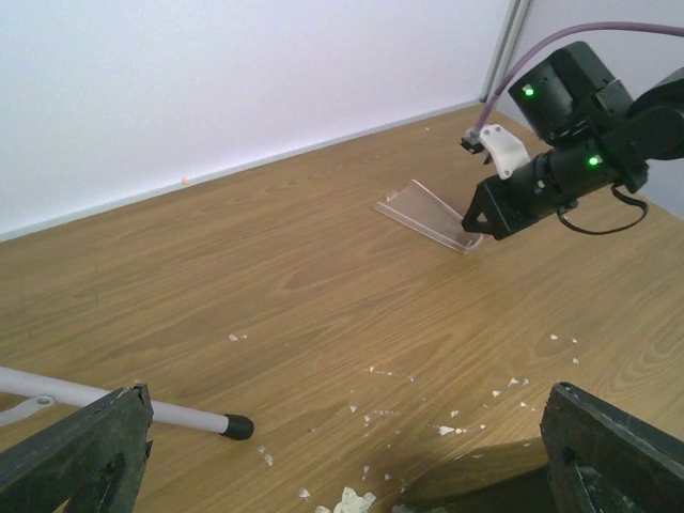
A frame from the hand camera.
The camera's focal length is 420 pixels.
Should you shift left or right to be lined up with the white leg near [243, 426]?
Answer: That's left.
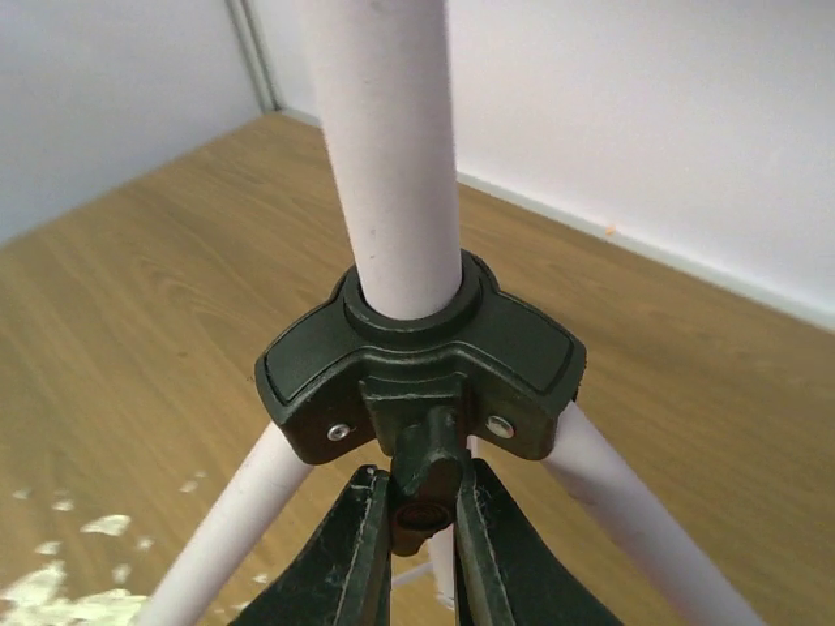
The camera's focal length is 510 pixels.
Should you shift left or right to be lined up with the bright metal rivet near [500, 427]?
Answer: That's right.
